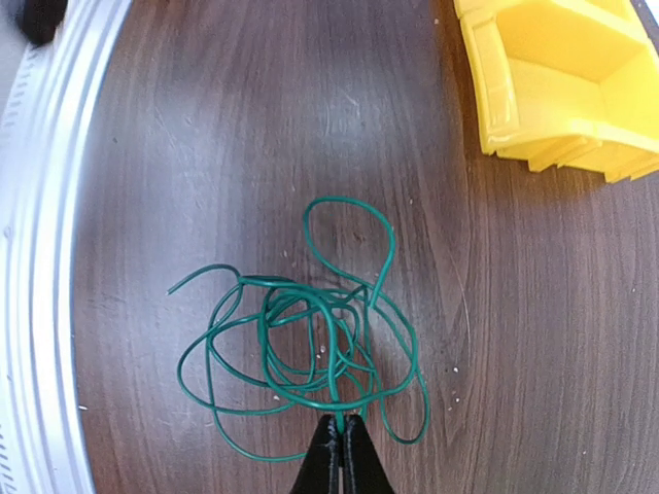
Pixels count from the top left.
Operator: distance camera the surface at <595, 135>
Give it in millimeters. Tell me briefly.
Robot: About 162 millimetres.
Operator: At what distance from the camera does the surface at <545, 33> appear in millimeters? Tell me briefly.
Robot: Around 209 millimetres.
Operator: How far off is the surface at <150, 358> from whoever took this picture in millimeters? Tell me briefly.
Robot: Looks like 203 millimetres.
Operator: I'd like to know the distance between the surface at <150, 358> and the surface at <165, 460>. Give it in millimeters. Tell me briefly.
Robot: Around 76 millimetres, point to point.
